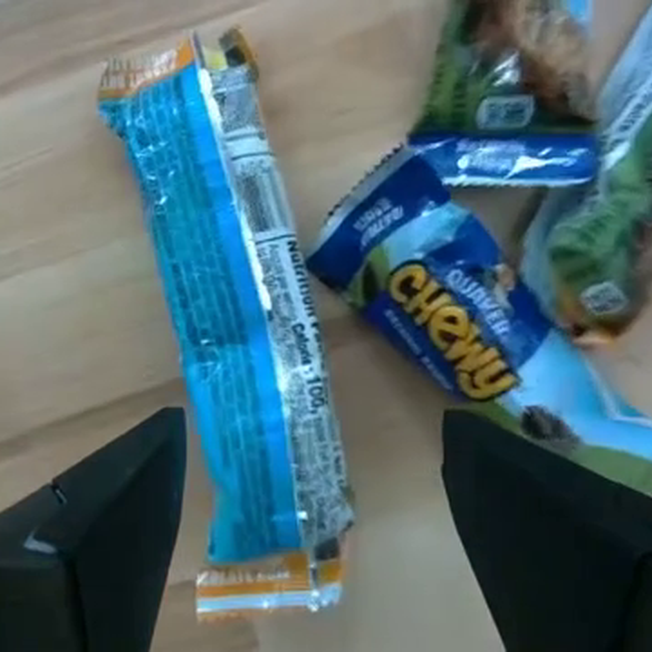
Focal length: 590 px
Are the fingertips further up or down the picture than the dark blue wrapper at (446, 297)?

down

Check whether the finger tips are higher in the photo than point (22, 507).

yes

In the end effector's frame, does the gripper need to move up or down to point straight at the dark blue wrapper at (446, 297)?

up

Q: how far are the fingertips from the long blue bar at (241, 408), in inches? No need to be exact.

1 inch

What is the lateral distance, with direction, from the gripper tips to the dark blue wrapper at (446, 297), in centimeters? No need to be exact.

3 centimeters to the right

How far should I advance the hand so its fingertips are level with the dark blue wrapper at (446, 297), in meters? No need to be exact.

0.02 meters

